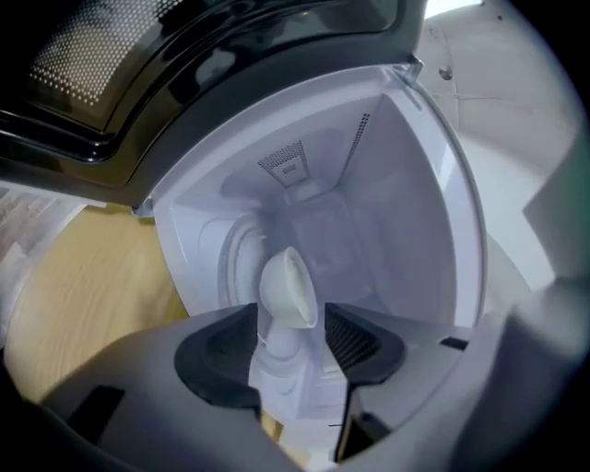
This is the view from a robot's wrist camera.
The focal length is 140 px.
I need to know which is nearer the camera, the white bowl @ (288,288) or the point at (366,303).
=> Should be the white bowl @ (288,288).
Between the point at (343,217) and the point at (171,239), which is at greater depth?
=> The point at (343,217) sits farther back.
Looking at this photo, what's the depth of the point at (350,316)? I need it in cm.
=> Roughly 6.7 centimeters.
